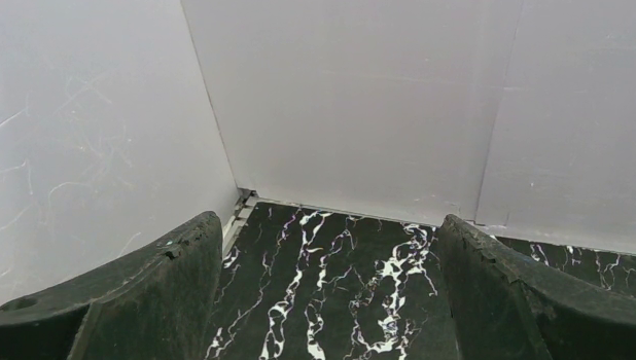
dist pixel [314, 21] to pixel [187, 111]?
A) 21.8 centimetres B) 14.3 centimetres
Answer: A
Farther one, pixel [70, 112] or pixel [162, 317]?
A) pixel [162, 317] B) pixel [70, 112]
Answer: B
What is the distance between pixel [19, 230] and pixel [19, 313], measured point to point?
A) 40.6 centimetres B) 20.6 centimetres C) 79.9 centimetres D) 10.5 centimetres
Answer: A
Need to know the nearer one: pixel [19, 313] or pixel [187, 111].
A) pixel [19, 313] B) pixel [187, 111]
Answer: A
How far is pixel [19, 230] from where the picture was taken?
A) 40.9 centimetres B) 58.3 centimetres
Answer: A
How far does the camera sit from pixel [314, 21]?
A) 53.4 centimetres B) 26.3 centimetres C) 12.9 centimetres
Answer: A
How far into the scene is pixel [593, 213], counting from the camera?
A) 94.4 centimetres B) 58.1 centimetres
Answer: B
